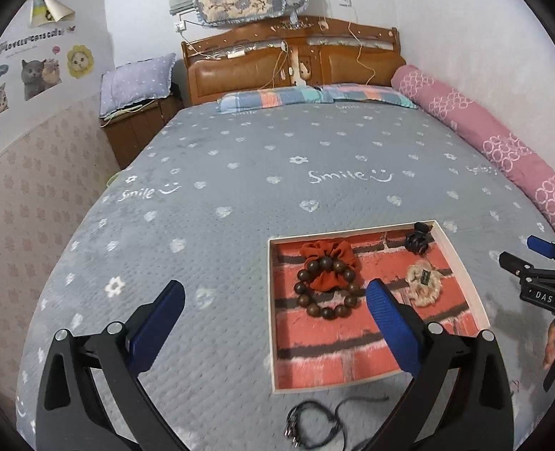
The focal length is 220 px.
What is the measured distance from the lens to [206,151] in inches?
29.22

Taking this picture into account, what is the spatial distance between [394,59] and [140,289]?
81.91 inches

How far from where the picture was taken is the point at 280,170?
0.593 meters

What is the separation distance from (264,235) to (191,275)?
6.05 inches

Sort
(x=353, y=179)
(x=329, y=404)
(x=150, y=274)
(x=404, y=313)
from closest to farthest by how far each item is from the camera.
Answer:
(x=404, y=313)
(x=329, y=404)
(x=150, y=274)
(x=353, y=179)

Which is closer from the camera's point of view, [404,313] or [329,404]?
[404,313]

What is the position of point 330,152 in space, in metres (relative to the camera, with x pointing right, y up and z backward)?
(0.165, 0.227, -0.653)

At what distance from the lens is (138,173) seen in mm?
691

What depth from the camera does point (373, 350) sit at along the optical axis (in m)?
0.243

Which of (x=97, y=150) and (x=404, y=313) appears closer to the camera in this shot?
(x=404, y=313)

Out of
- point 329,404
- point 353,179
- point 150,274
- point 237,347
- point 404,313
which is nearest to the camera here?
point 404,313

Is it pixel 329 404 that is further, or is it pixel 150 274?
pixel 150 274

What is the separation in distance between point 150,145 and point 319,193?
2.884 feet

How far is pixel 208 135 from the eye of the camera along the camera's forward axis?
2.864ft

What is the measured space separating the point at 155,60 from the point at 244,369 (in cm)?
192.2

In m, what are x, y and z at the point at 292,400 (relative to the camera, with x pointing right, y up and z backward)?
(0.019, -0.216, -0.210)

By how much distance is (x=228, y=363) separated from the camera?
0.816 ft

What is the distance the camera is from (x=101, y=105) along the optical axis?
1.140 meters

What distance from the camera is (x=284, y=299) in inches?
12.50

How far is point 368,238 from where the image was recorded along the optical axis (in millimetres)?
374

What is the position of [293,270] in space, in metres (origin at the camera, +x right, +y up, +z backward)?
(0.026, -0.072, -0.354)

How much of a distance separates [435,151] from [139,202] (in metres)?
1.022

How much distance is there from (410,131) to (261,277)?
2.986ft
